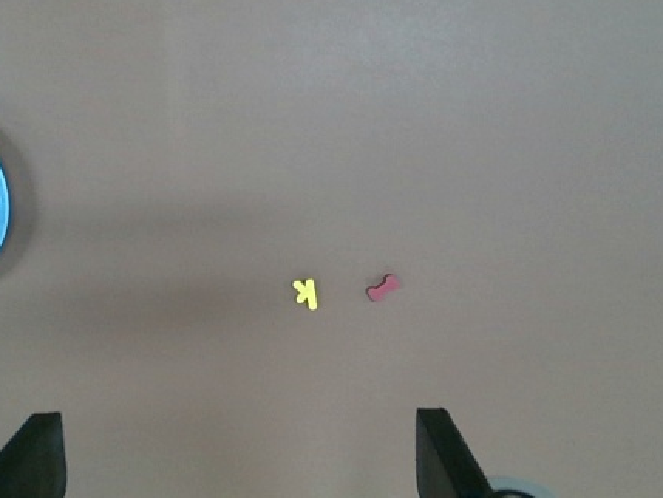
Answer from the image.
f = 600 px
From the viewpoint of this photo, point (44, 67) is 0.57 metres away.
From the viewpoint of this photo, point (107, 44) is 0.57 metres away.
From the viewpoint of this photo, point (478, 155) is 0.63 metres away.
From the viewpoint of this photo, point (450, 240) is 0.65 metres away.
From the viewpoint of this photo, point (124, 84) is 0.58 metres away.
